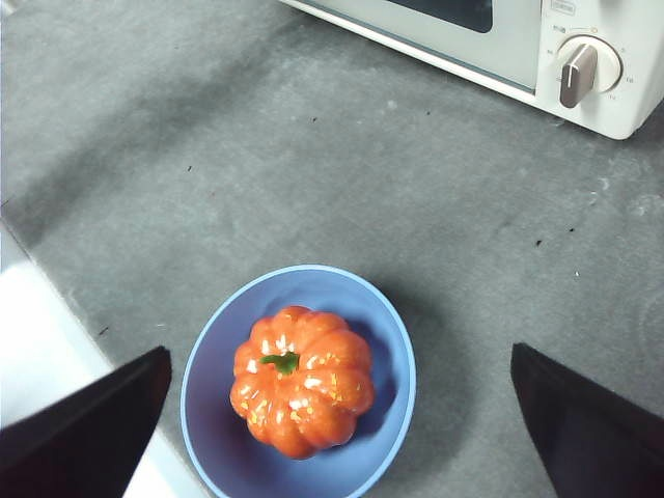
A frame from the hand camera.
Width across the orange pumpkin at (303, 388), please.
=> about 3.0in
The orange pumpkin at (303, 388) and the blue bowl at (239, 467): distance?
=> about 2.5in
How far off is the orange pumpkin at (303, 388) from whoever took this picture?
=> about 9.7in
